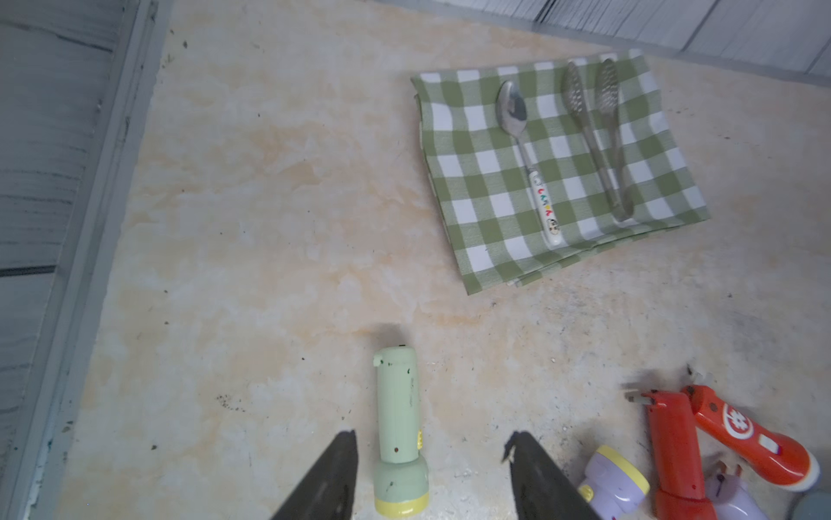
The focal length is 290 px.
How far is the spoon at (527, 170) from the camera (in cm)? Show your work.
True size ~ 17.8 cm
Opposite edges: (503, 83), (549, 246)
Apparent size = sqrt((549 - 503)**2 + (246 - 83)**2) = 169 px
Depth = focal length * true size / apparent size = 290 * 17.8 / 169 = 30.5 cm
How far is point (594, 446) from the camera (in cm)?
29.3
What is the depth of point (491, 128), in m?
0.319
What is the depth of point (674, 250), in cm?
34.9
